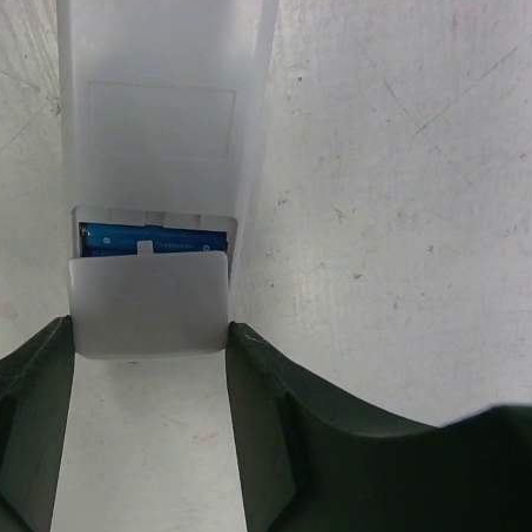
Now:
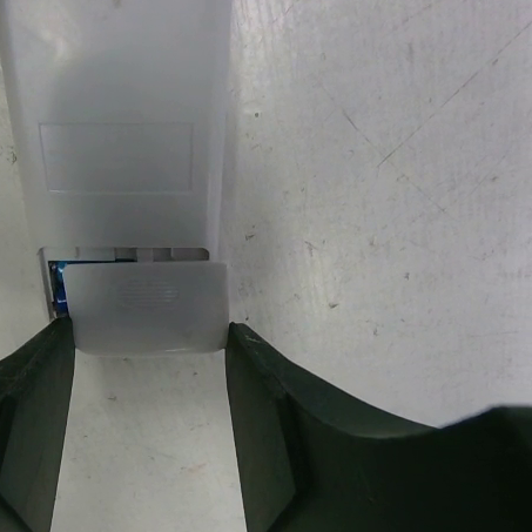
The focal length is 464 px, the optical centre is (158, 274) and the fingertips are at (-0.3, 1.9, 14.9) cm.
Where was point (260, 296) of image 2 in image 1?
[286, 263]
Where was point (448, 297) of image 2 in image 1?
[468, 273]
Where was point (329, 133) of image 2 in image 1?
[368, 101]
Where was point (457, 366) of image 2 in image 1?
[471, 344]
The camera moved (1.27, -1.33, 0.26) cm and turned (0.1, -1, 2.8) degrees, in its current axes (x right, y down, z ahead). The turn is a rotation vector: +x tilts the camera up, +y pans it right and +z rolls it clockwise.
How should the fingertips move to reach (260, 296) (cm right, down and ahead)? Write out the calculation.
In image 1: (286, 263)
Lens distortion: small
Without the rotation = (286, 263) rotated by (-0.1, 1, -2.8) degrees = (294, 257)
Disparity in y = 257 - 296 = -39 px
Pixels from centre = 257 - 274 = -17 px
Depth = (focal length * move down - pixels from centre * move ahead) / disparity = (464 * (-1.33) - (-17) * 0.26) / (-39) = (-617.12 - (-4.42)) / (-39) = -612.7 / (-39) = 15.7 cm
Right of the camera = (x - centre x) * depth / focal length = (260 - 158) * 15.7 / 464 = 3.5 cm
Down from the camera = (y - centre y) * depth / focal length = (296 - 274) * 15.7 / 464 = 0.7 cm
Offset = (right, down, depth) - fingertips = (3.5, 0.7, 15.7) - (-0.3, 1.9, 14.9) = (3.8, -1.2, 0.8) cm
Would the fingertips close on that exact spot? maybe
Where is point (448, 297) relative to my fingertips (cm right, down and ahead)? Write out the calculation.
In image 1: (468, 273)
Lens distortion: small
Without the rotation = (468, 273) rotated by (-0.1, 1, -2.8) degrees = (479, 258)
Disparity in y = 258 - 297 = -39 px
Pixels from centre = 258 - 274 = -16 px
Depth = (focal length * move down - pixels from centre * move ahead) / disparity = (464 * (-1.33) - (-16) * 0.26) / (-39) = (-617.12 - (-4.16)) / (-39) = -612.96 / (-39) = 15.7 cm
Right of the camera = (x - centre x) * depth / focal length = (448 - 158) * 15.7 / 464 = 9.8 cm
Down from the camera = (y - centre y) * depth / focal length = (297 - 274) * 15.7 / 464 = 0.8 cm
Offset = (right, down, depth) - fingertips = (9.8, 0.8, 15.7) - (-0.3, 1.9, 14.9) = (10.1, -1.1, 0.8) cm
Would the fingertips close on that exact spot? no
